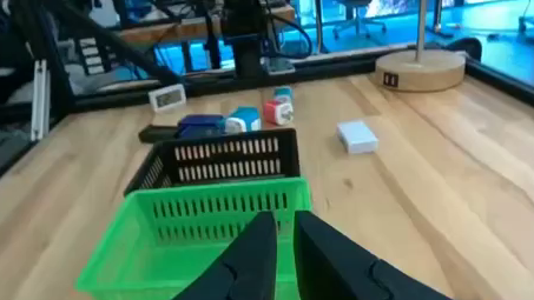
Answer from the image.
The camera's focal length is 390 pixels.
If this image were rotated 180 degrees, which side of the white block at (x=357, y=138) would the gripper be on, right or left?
right

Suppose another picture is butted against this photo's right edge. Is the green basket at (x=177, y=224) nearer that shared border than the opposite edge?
no

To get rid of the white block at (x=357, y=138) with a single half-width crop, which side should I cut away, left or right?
right

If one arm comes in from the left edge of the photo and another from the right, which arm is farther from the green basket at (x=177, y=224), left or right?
right

